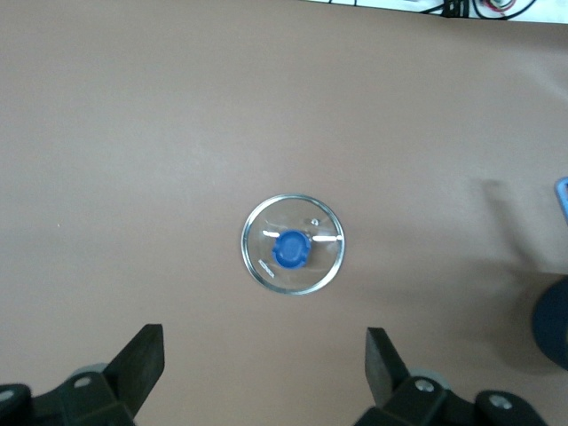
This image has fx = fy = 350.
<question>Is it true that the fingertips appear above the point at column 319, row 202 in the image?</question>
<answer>No.</answer>
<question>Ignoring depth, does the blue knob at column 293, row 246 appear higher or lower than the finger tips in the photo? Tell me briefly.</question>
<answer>The blue knob at column 293, row 246 is higher in the photo.</answer>
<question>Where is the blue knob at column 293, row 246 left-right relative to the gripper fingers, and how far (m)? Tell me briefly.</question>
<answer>0.020 meters to the right, more or less.</answer>
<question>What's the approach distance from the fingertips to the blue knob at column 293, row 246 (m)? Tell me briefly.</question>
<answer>Still 0.365 meters.</answer>
